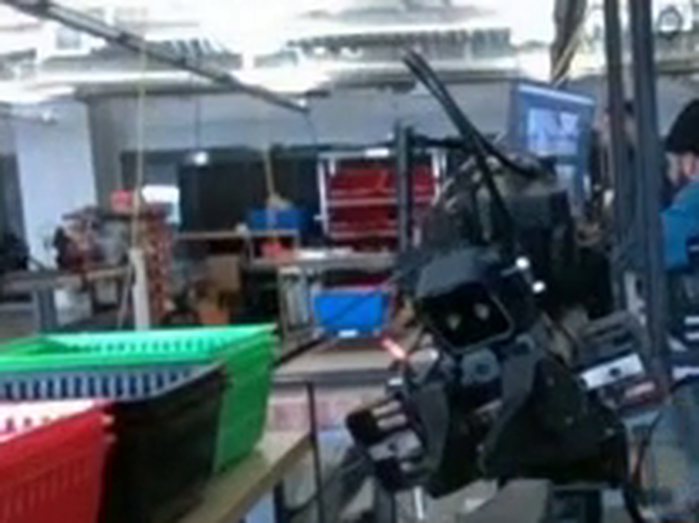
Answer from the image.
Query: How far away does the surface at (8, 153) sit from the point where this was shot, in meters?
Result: 5.34 m
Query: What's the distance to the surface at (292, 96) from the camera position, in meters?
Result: 5.13 m
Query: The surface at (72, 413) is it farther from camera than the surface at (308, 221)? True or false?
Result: False
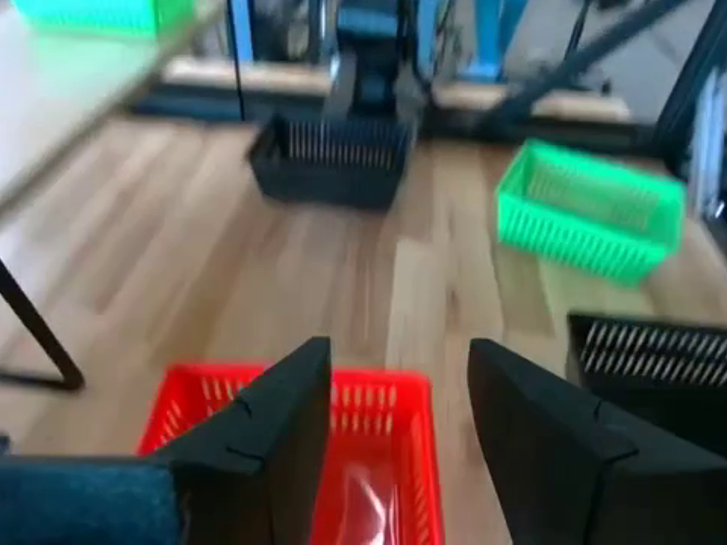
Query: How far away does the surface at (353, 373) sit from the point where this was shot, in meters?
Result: 0.29 m
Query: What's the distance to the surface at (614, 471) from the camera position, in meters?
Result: 0.06 m
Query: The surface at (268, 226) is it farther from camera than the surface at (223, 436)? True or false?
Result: True
